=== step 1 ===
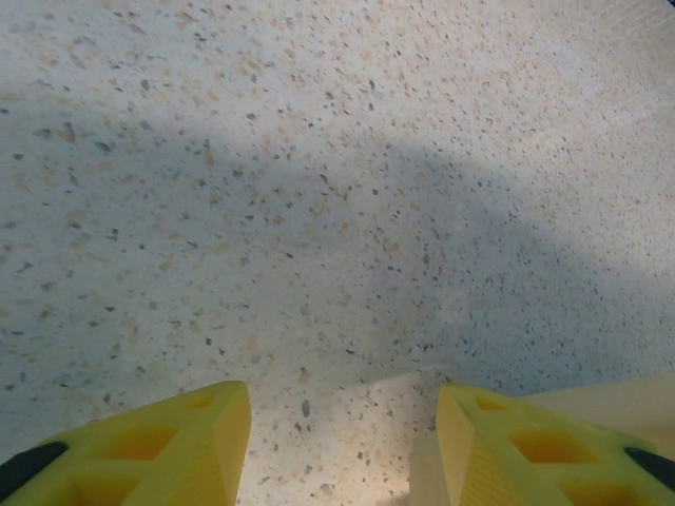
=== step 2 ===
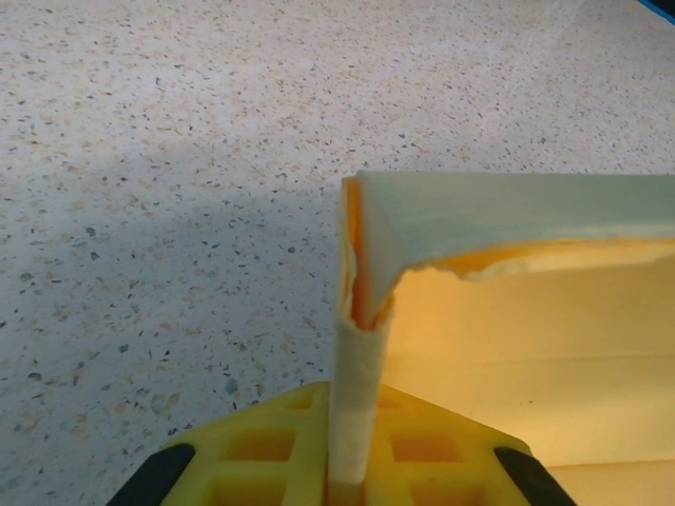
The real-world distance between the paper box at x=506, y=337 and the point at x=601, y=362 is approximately 3.2 cm.
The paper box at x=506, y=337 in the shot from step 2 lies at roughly 10.2 cm from the camera.
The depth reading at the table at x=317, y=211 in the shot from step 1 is 16.0 cm.
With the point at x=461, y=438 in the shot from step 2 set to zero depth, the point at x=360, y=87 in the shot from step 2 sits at 19.8 cm.
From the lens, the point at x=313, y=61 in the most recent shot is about 26.7 cm away.
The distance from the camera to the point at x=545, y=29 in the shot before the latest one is 30.0 cm.
